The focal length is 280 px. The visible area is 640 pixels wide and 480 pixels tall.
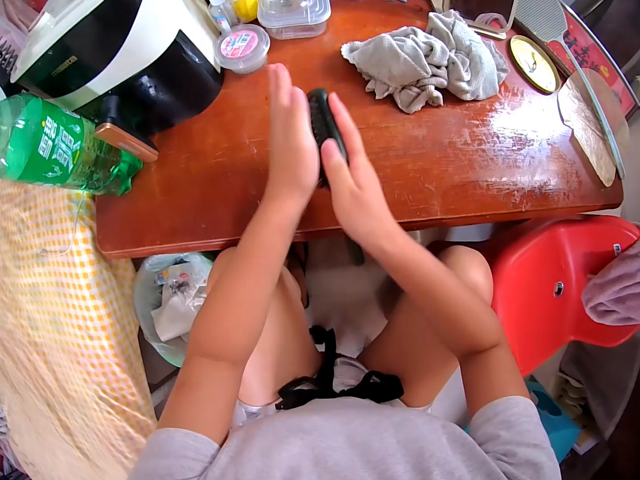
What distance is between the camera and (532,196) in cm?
35.0

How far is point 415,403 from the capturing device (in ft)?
1.397

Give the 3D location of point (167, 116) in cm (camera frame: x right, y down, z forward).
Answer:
(-23.6, -19.7, 35.3)

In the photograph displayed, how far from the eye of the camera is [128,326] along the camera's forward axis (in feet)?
1.579

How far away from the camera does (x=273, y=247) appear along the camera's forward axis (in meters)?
0.266

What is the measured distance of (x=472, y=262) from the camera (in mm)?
338

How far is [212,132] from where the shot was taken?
365mm

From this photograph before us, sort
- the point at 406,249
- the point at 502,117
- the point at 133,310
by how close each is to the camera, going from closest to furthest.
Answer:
the point at 406,249 → the point at 502,117 → the point at 133,310

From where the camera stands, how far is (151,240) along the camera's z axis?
37.2cm

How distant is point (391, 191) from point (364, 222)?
4.95 inches

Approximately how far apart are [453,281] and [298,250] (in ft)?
1.700

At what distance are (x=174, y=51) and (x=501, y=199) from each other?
1.667 ft

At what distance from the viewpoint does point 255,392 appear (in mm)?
411

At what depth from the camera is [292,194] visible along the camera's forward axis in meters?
0.246

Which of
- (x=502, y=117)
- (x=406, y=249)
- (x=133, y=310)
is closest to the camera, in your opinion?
(x=406, y=249)

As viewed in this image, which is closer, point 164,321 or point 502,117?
point 502,117

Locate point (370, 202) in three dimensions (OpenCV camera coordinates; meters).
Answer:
(0.046, -0.034, 0.249)

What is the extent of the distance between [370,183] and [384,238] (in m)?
0.053

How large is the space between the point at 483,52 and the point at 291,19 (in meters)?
0.302

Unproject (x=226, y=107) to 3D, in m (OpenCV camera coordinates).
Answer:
(-0.139, -0.204, 0.368)

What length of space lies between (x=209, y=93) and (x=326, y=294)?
599 mm

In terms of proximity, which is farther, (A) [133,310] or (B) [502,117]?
(A) [133,310]

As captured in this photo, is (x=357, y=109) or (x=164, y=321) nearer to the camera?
(x=357, y=109)
